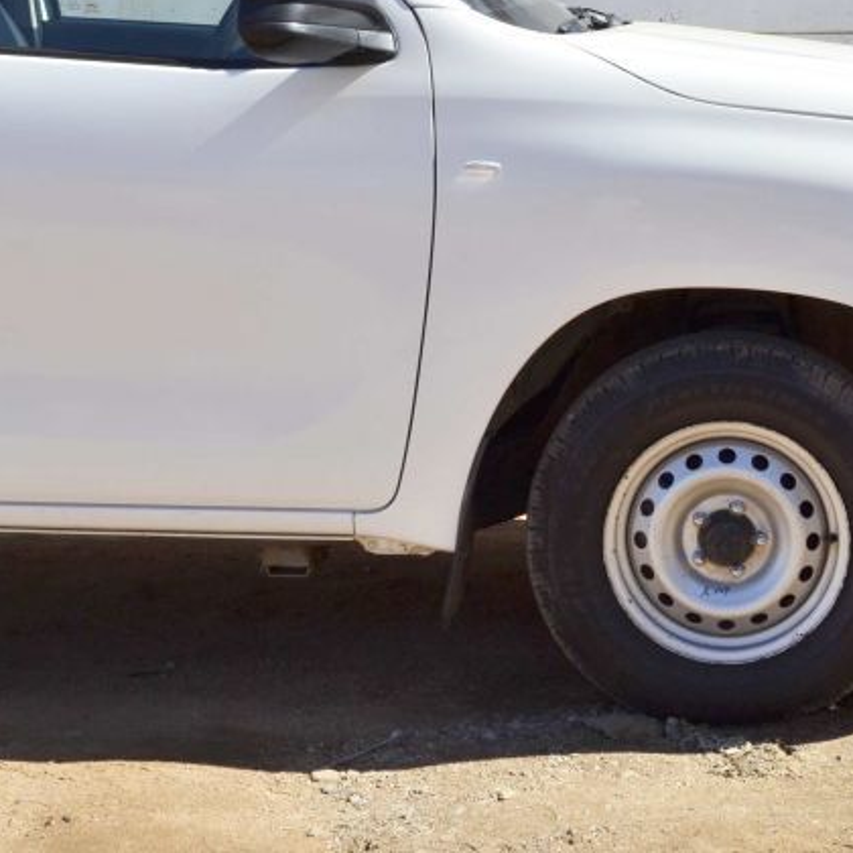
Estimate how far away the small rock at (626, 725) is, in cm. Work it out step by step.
Edge pixels: (583, 719), (668, 736)
Actual size ≈ 17.8 cm
Apparent size = √((668 - 583)² + (736 - 719)²) = 87 px
Focal length ≈ 2250 px
Distance from the camera = focal length · actual size / apparent size = 2250 · 17.8 / 87 = 460.3 cm
